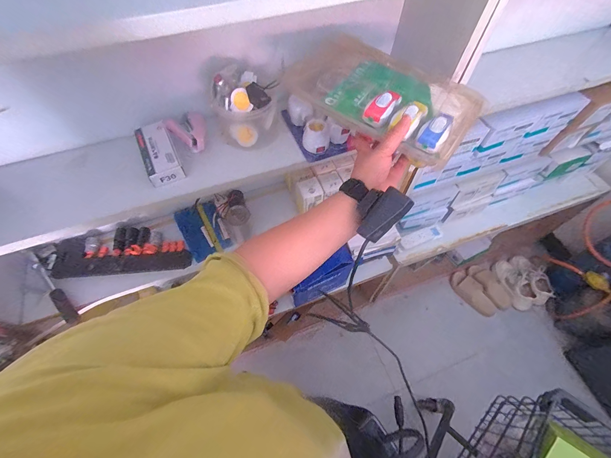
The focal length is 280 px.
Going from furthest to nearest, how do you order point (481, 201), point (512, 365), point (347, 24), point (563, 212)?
point (563, 212) → point (512, 365) → point (481, 201) → point (347, 24)

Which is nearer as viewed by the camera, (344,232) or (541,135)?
(344,232)

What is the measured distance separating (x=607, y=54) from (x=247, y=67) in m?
0.949

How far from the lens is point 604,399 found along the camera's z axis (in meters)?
1.119

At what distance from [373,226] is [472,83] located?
0.628m

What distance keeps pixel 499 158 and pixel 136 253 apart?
1.081 metres

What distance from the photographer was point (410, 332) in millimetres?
1405

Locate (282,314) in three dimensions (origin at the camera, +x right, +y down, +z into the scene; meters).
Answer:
(-0.090, 0.340, 1.128)

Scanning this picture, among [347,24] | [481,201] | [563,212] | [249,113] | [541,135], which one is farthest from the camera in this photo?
[563,212]

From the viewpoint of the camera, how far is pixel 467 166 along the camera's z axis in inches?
32.72

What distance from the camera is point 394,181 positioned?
433 mm

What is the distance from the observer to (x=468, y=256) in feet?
4.660

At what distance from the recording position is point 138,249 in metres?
0.743

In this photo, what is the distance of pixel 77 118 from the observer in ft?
1.770

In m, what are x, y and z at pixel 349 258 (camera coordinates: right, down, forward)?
(0.129, 0.085, 0.830)

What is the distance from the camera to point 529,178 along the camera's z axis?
3.543ft

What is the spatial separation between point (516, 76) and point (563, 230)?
44.30 inches

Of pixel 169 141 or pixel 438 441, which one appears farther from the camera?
pixel 438 441

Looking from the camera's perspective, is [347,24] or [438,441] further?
[438,441]

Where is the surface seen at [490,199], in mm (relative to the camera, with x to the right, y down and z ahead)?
(711, -114, 1092)

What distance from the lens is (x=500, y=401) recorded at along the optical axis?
77.6cm

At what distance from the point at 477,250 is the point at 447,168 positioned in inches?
31.87

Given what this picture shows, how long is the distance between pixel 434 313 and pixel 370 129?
1.285 metres
